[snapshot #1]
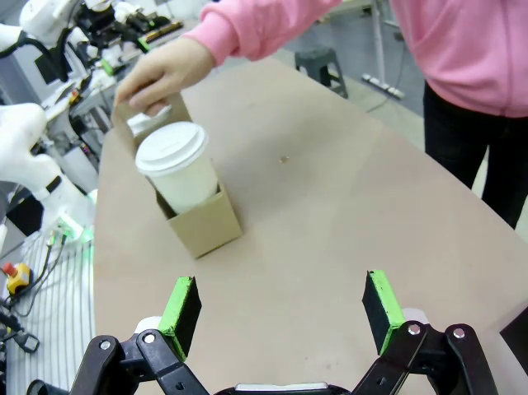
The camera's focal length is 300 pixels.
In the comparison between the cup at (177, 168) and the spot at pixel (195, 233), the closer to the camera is the cup at (177, 168).
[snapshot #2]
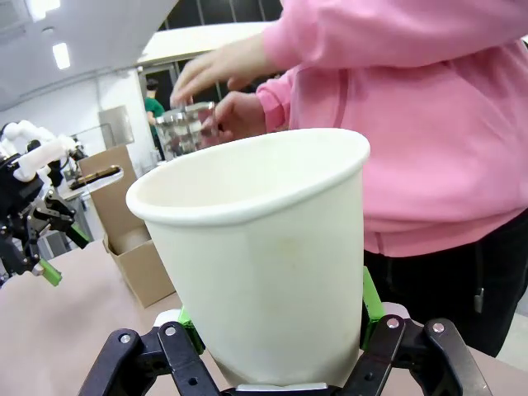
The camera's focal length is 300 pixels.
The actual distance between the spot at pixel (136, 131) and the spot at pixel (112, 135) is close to 52 cm.
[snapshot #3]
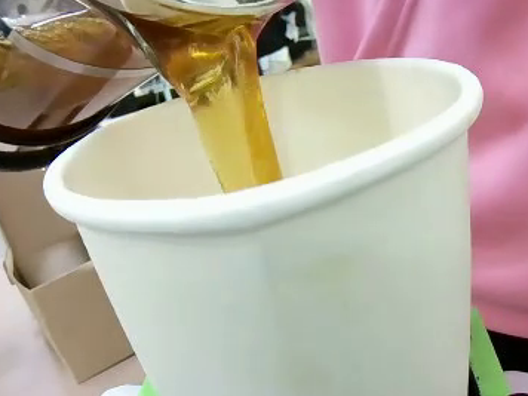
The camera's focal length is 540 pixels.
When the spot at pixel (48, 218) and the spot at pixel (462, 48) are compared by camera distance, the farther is the spot at pixel (48, 218).
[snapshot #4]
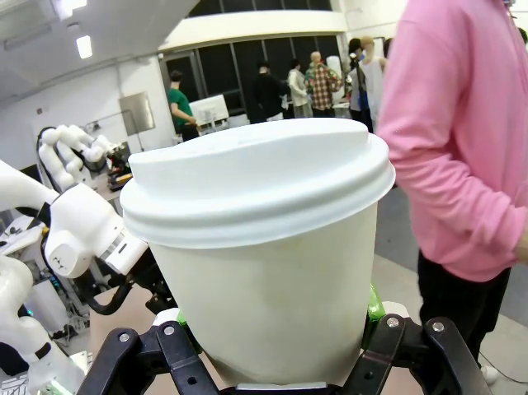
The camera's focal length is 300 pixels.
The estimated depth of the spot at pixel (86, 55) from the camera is 377 cm.
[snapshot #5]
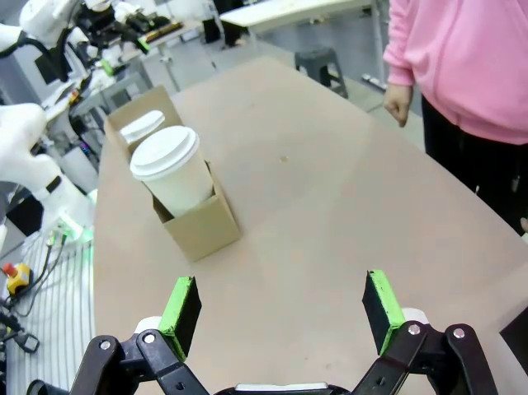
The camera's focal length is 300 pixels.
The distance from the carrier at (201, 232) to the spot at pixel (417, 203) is 31 cm.
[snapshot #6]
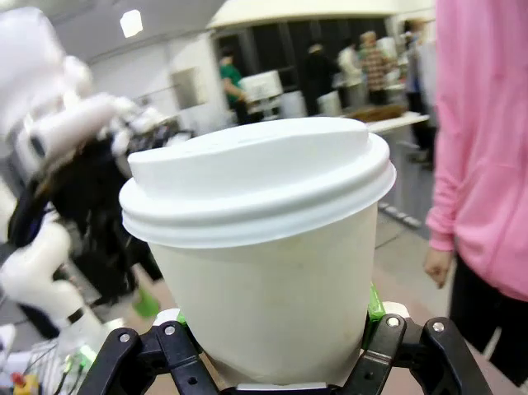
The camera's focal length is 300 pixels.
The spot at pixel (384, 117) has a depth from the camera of 210 cm.
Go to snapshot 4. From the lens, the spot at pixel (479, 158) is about 40 cm away.
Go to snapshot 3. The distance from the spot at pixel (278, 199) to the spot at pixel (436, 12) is 25 cm.
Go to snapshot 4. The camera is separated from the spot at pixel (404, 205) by 281 cm.
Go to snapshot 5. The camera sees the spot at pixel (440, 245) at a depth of 34 cm.
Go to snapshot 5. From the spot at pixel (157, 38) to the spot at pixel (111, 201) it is 173 cm.
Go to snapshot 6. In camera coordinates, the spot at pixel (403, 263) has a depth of 187 cm.
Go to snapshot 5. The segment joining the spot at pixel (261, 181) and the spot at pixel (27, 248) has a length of 93 cm.
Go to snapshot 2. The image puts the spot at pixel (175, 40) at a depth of 534 cm.
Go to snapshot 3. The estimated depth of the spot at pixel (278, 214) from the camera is 7 cm.
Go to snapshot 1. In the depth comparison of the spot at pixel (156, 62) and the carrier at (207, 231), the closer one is the spot at pixel (156, 62).
